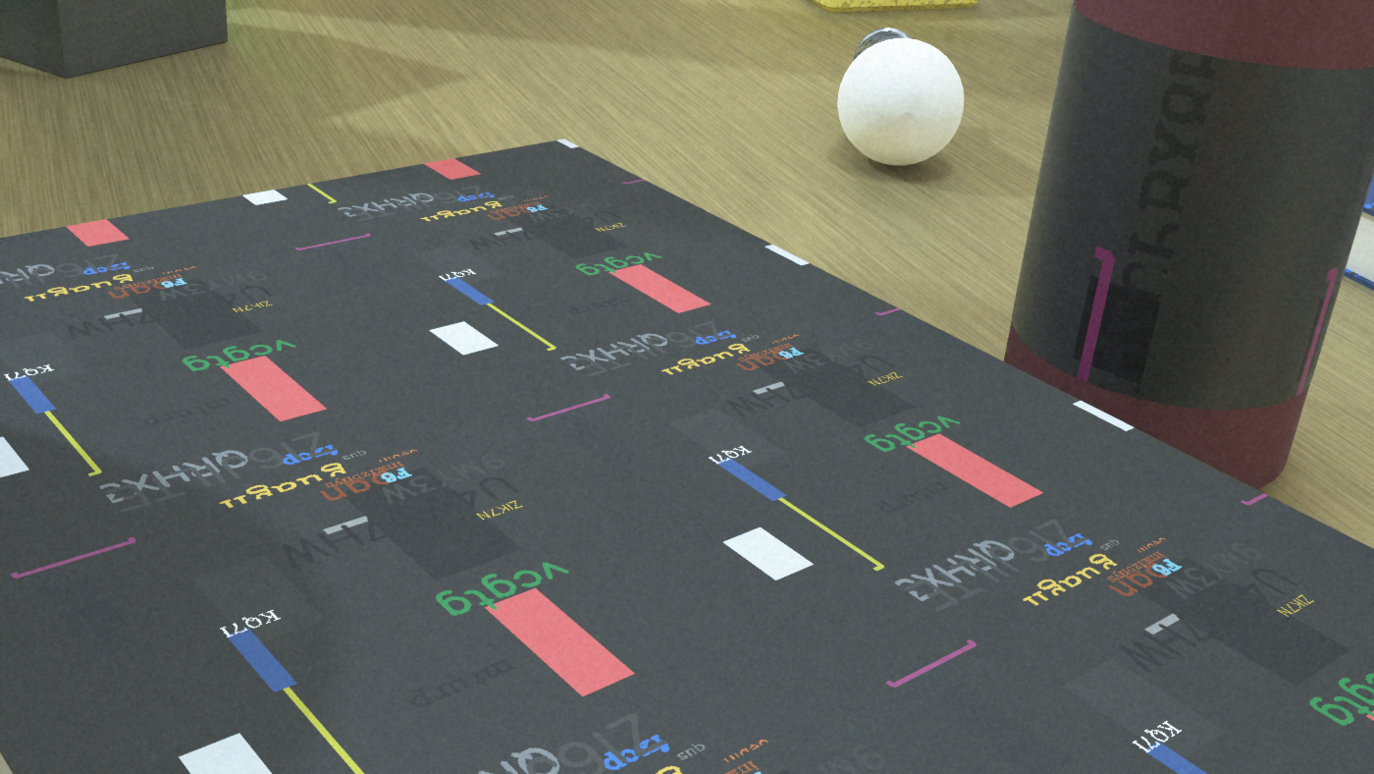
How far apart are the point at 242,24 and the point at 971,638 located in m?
0.323

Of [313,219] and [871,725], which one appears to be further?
[313,219]

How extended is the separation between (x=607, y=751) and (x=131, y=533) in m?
0.060

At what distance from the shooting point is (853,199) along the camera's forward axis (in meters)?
0.330

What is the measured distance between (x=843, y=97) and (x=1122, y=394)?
14.1cm

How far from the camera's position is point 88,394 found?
188mm

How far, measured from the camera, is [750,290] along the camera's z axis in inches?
9.16

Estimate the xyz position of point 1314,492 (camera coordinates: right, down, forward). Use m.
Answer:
(0.095, 0.016, 0.232)

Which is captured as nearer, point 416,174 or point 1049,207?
point 1049,207

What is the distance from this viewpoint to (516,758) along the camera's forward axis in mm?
136

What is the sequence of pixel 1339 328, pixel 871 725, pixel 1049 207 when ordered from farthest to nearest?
pixel 1339 328
pixel 1049 207
pixel 871 725

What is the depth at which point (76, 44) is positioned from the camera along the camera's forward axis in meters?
0.360

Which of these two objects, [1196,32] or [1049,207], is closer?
[1196,32]

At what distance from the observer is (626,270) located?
0.773 ft

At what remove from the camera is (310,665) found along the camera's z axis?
146 mm

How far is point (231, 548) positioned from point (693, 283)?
9.3 cm

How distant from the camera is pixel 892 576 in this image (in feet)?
0.548

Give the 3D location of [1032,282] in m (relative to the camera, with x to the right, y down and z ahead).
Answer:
(0.052, -0.016, 0.232)

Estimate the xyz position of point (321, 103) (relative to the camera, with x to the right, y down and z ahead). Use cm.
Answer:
(-8.6, -6.7, 36.0)

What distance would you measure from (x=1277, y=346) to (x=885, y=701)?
0.335ft

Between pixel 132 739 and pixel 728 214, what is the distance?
0.663ft

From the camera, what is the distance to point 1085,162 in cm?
21.6

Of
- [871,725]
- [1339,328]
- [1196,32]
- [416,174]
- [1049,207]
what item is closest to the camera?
[871,725]
